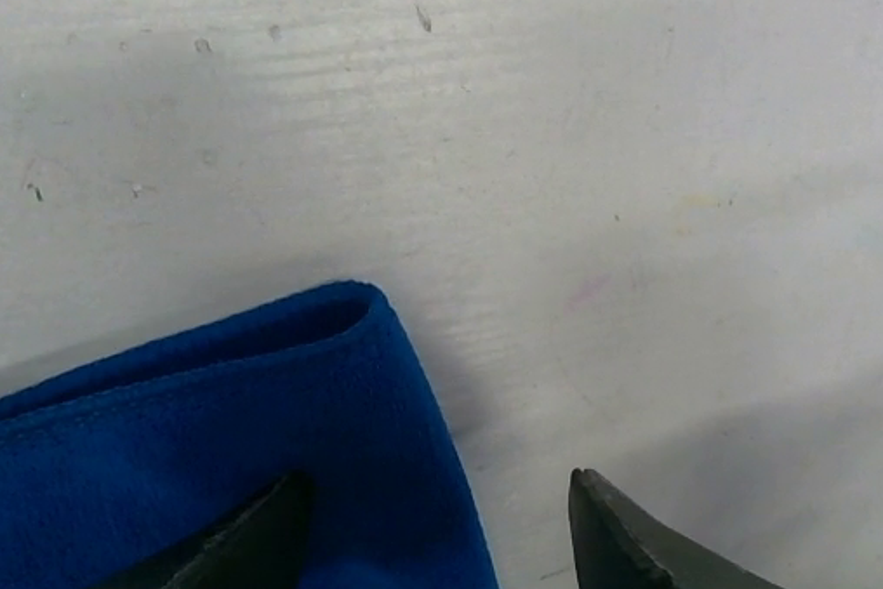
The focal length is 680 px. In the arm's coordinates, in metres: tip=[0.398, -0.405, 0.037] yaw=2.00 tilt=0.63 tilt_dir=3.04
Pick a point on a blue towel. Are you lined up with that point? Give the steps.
Blue towel: at (42, 490)
Spot straight below the gripper: (431, 467)
Offset right in the picture ≈ -0.078 m
Offset up in the picture ≈ 0.005 m, after correcting for the viewing angle (in raw pixels, the point is below the landing spot)
Picture right, in the arm's axes = (cos(yaw), sin(yaw)) = (cos(2.00), sin(2.00)) = (-0.416, 0.909)
Picture up, in the arm's axes = (-sin(yaw), cos(yaw)) = (-0.909, -0.416)
Move = offset right · picture right + offset up · picture up = -0.078 · (-0.416, 0.909) + 0.005 · (-0.909, -0.416) = (0.028, -0.073) m
New position = tip + move = (0.398, -0.405) + (0.028, -0.073) = (0.426, -0.478) m
Length of the move = √(0.028² + (-0.073)²) = 0.078 m
Lined up (within 0.02 m)? 0.078 ≥ 0.02, so no
